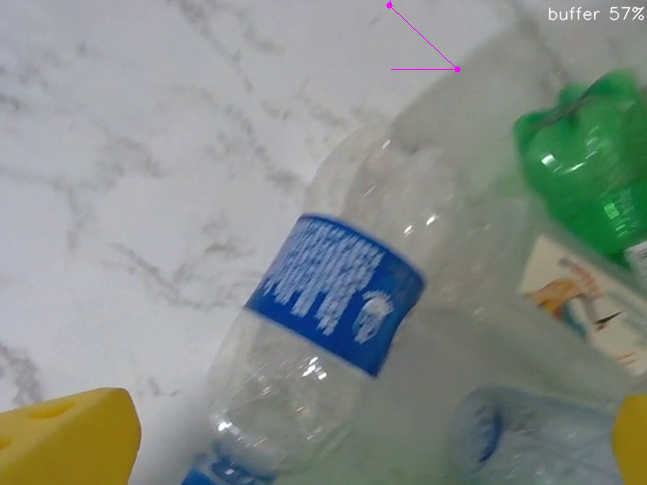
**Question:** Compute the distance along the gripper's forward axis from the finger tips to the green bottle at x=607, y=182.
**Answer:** 133 mm

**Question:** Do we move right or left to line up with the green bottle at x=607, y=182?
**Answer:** Right

